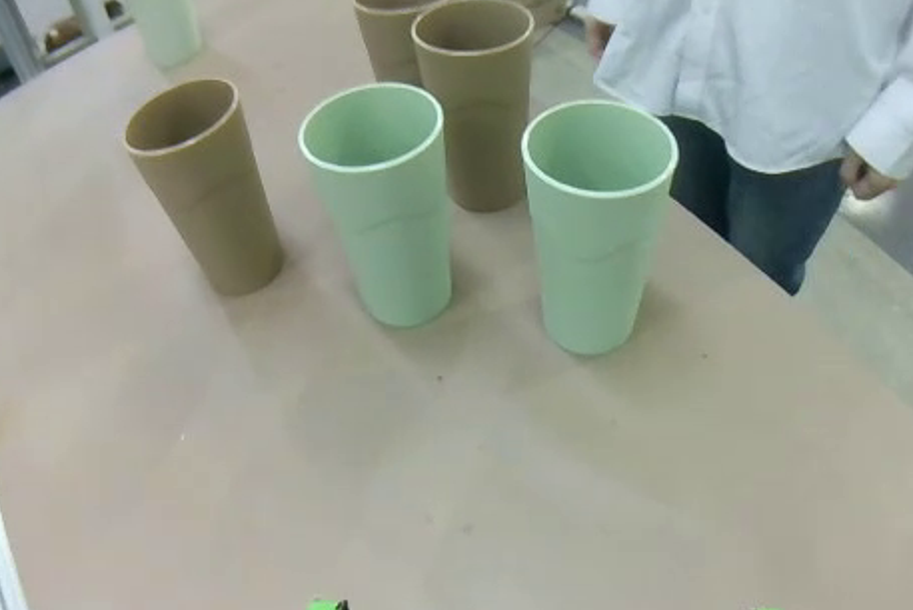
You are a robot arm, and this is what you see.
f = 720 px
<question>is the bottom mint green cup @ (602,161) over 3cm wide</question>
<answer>Yes</answer>
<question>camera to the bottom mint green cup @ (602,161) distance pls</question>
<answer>Approx. 43.6cm</answer>
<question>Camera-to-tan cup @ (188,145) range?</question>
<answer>Approx. 41.2cm</answer>
